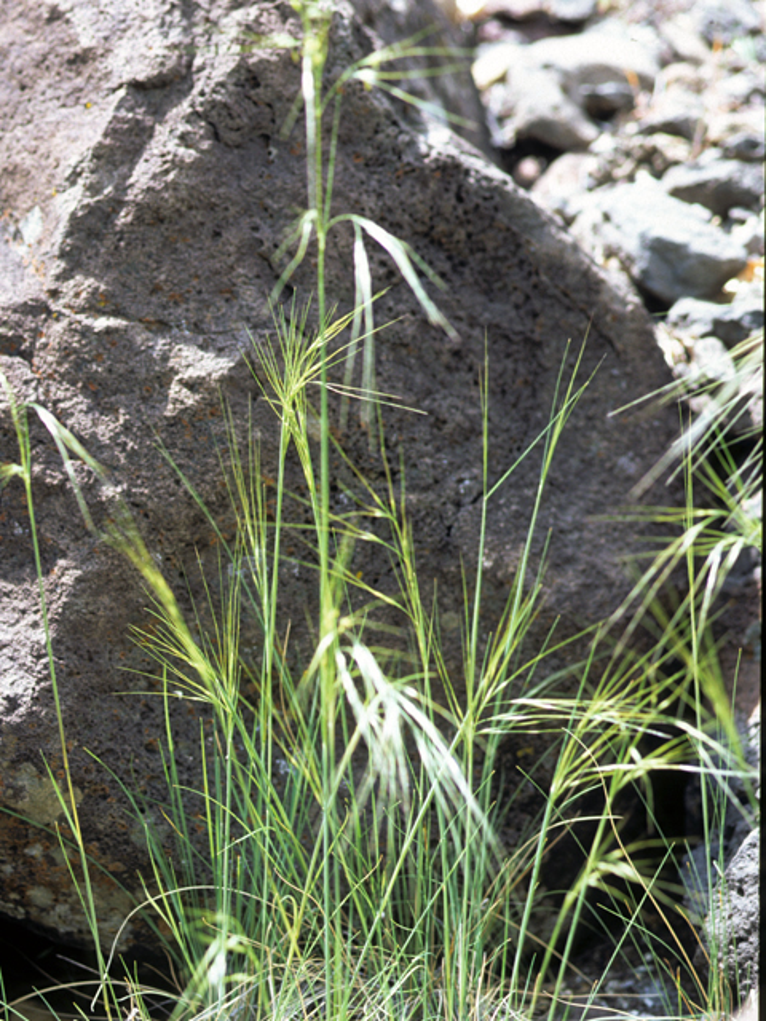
Is the gray rock at (564, 85) or the small stone at (659, 240) the nearer one? Return JSON. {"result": "small stone"}
